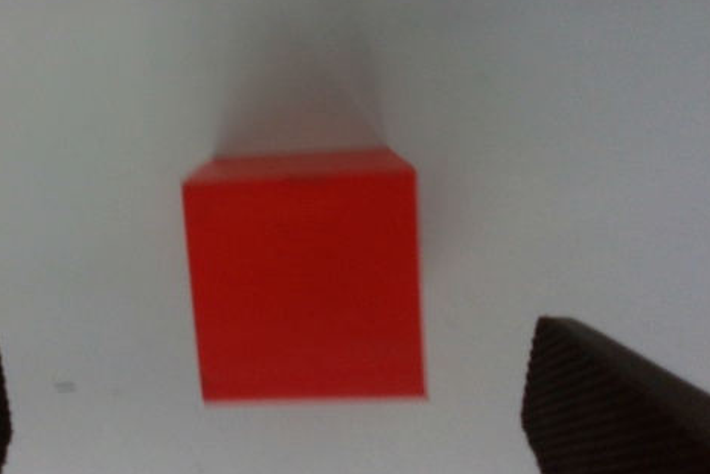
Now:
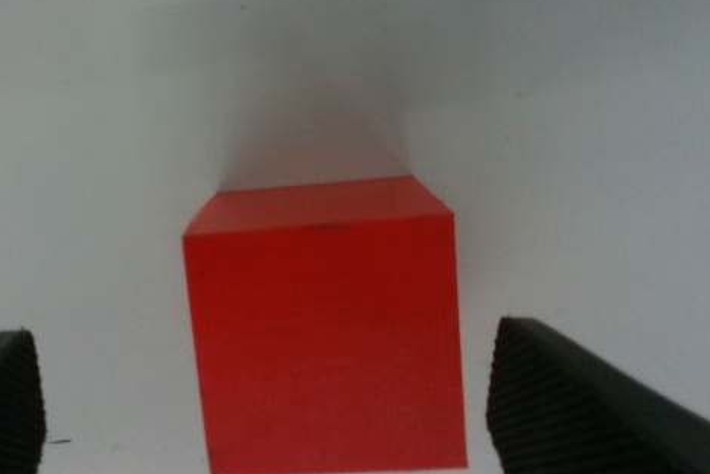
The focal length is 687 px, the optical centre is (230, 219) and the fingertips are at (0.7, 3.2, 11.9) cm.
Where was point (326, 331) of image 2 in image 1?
[305, 275]
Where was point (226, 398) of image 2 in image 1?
[217, 332]
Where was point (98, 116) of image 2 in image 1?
[106, 83]
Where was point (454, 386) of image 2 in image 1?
[415, 326]
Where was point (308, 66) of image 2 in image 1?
[295, 43]
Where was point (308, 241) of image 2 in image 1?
[289, 193]
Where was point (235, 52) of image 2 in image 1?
[231, 29]
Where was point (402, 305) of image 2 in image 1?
[371, 252]
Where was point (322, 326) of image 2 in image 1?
[302, 271]
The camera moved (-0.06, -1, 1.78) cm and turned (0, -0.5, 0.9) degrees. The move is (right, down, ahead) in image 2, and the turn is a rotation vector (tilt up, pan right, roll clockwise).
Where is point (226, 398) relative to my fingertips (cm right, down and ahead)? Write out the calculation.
Same point in image 1: (217, 332)
Lens distortion: small
With the camera's turn undone = (217, 332) rotated by (0, 0.5, -0.9) degrees = (225, 332)
Shift in y = 332 - 398 = -66 px
Pixels from centre = 332 - 219 = 113 px
Depth = (focal length * move down - pixels from centre * move ahead) / shift = (687 * (-1) - 113 * 1.78) / (-66) = (-687 - 201.14) / (-66) = -888.14 / (-66) = 13.5 cm
Right of the camera = (x - centre x) * depth / focal length = (226 - 230) * 13.5 / 687 = -0.1 cm
Down from the camera = (y - centre y) * depth / focal length = (398 - 219) * 13.5 / 687 = 3.5 cm
Offset = (right, down, depth) - fingertips = (-0.1, 3.5, 13.5) - (0.7, 3.2, 11.9) = (-0.8, 0.3, 1.6) cm
Would closing now pinch that exact spot? maybe
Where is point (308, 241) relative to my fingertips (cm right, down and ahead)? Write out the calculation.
Same point in image 1: (289, 193)
Lens distortion: small
With the camera's turn undone = (289, 193) rotated by (0, 0.5, -0.9) degrees = (295, 192)
Shift in y = 192 - 241 = -49 px
Pixels from centre = 192 - 219 = -27 px
Depth = (focal length * move down - pixels from centre * move ahead) / shift = (687 * (-1) - (-27) * 1.78) / (-49) = (-687 - (-48.06)) / (-49) = -638.94 / (-49) = 13.0 cm
Right of the camera = (x - centre x) * depth / focal length = (308 - 230) * 13.0 / 687 = 1.5 cm
Down from the camera = (y - centre y) * depth / focal length = (241 - 219) * 13.0 / 687 = 0.4 cm
Offset = (right, down, depth) - fingertips = (1.5, 0.4, 13.0) - (0.7, 3.2, 11.9) = (0.8, -2.8, 1.1) cm
Would closing now pinch that exact spot? no
